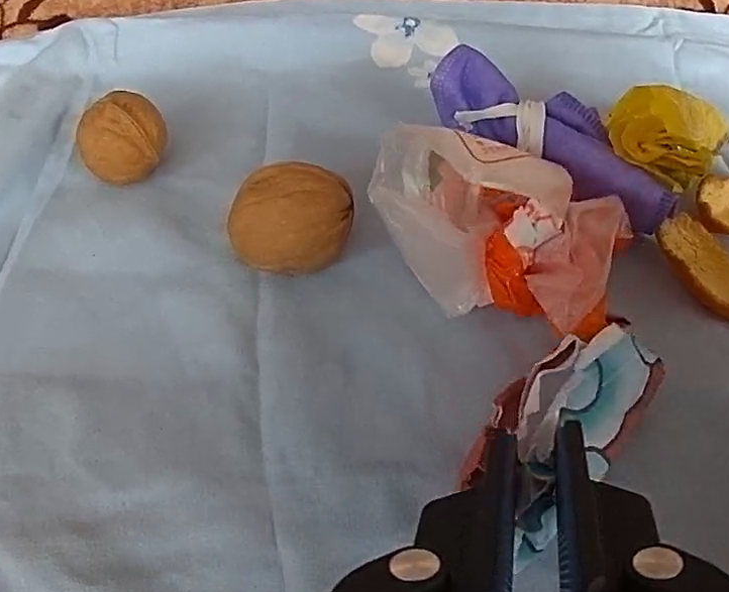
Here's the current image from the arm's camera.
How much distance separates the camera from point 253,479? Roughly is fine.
153 mm

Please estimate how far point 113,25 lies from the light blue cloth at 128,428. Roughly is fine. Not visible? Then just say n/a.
189 mm

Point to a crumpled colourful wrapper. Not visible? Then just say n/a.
593,387

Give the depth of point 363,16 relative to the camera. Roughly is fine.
272 mm

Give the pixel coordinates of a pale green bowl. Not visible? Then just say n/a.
n/a

